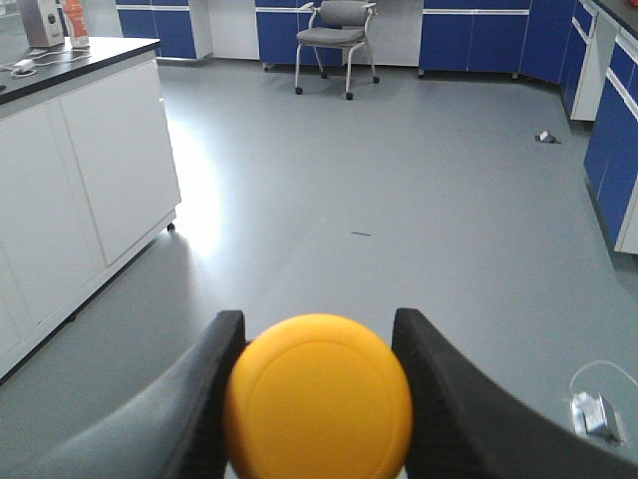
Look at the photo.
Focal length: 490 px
- depth to pixel (233,253): 202 centimetres
- distance from camera to pixel (588,234): 207 centimetres
- pixel (490,177) camera distance: 255 centimetres
- front-most of pixel (226,220), pixel (235,288): pixel (235,288)
- pixel (501,333) depth estimate: 158 centimetres
- depth reading for pixel (238,404): 9 centimetres
- spatial distance pixel (233,253) to pixel (588,234): 147 centimetres
- point-to-point distance pixel (235,288)–pixel (226,220): 53 centimetres
